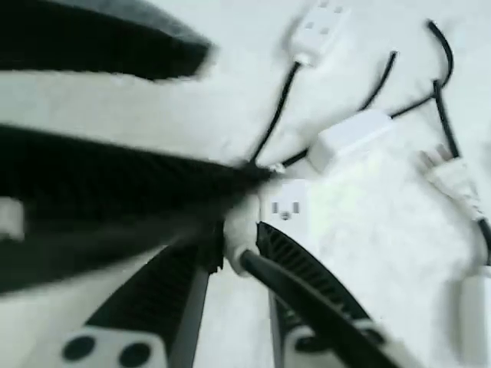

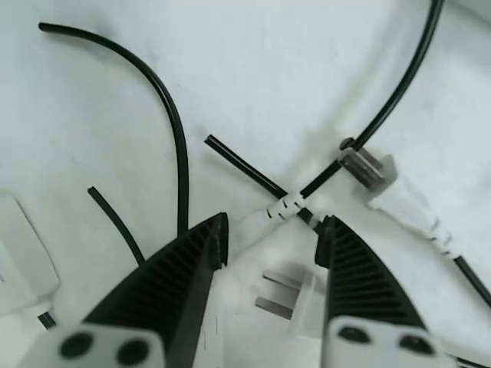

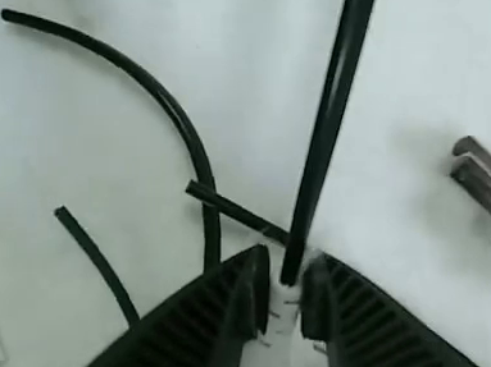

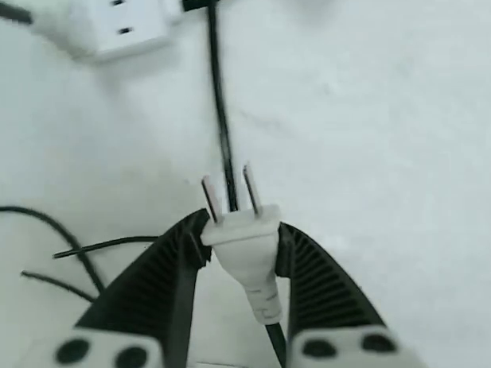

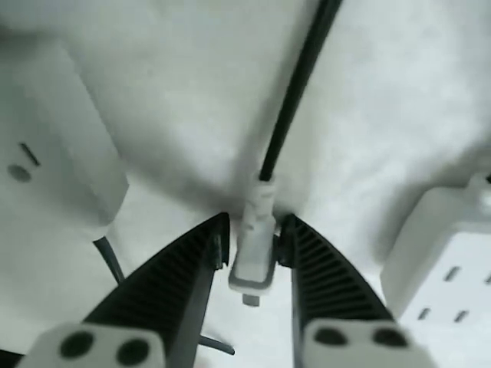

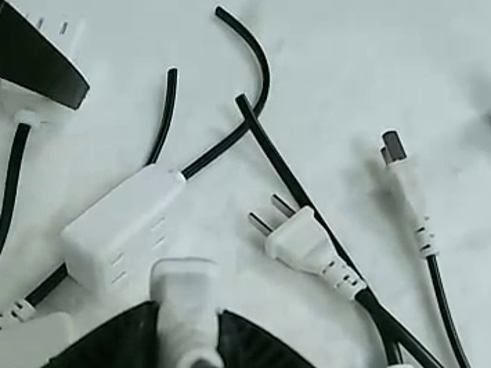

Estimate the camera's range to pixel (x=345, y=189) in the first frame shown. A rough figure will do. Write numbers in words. Twenty-three centimetres
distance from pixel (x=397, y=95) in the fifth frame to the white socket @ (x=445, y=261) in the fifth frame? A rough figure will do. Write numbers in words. Five centimetres
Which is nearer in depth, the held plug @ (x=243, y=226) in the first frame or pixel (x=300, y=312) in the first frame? Pixel (x=300, y=312) in the first frame
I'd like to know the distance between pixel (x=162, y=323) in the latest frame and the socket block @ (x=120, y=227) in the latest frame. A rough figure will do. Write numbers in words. Ten centimetres
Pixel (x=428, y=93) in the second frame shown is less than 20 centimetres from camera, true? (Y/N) Y
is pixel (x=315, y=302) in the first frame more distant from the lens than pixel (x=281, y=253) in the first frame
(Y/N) N
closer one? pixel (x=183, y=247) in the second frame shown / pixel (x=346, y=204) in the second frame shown Pixel (x=183, y=247) in the second frame shown
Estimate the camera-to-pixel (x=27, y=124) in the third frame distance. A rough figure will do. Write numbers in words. Seventeen centimetres
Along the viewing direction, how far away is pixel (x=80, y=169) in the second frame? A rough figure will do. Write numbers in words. Fifteen centimetres
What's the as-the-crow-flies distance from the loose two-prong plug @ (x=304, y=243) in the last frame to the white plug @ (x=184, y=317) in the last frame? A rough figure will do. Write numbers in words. Thirteen centimetres
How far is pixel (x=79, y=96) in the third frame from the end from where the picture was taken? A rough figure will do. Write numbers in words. Twenty centimetres
